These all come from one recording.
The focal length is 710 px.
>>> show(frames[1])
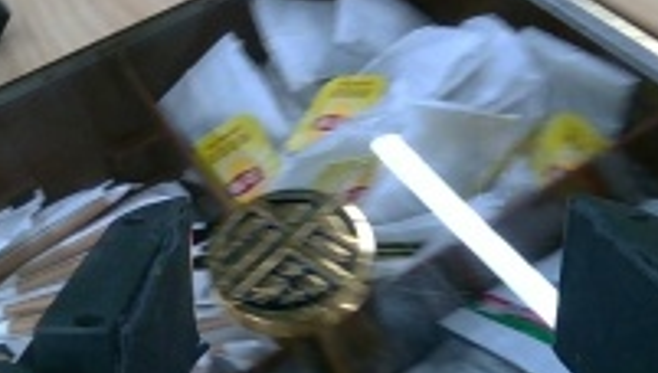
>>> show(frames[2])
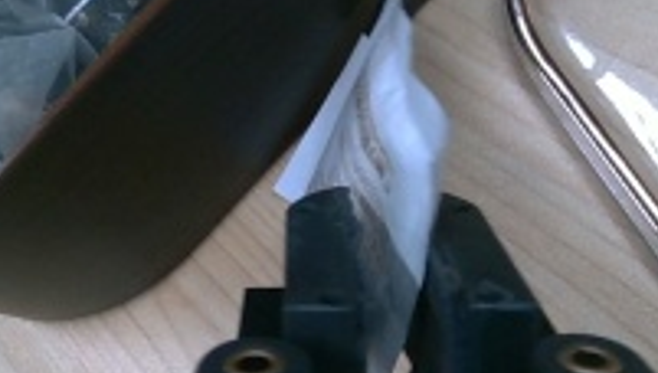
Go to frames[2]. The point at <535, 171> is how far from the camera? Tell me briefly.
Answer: Roughly 14.3cm.
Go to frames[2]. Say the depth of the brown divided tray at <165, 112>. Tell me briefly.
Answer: Roughly 11.3cm.
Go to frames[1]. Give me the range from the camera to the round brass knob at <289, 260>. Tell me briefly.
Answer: Roughly 13.9cm.
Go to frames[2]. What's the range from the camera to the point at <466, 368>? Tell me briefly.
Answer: That's 7.5cm.
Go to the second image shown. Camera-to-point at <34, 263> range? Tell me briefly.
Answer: The depth is 11.7cm.
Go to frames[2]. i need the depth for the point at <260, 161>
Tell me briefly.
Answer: It's roughly 14.8cm from the lens.
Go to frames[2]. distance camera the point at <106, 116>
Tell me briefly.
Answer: Roughly 10.3cm from the viewpoint.
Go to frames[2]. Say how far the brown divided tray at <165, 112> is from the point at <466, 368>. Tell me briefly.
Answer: About 6.3cm apart.
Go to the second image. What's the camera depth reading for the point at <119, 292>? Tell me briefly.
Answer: About 14.5cm.
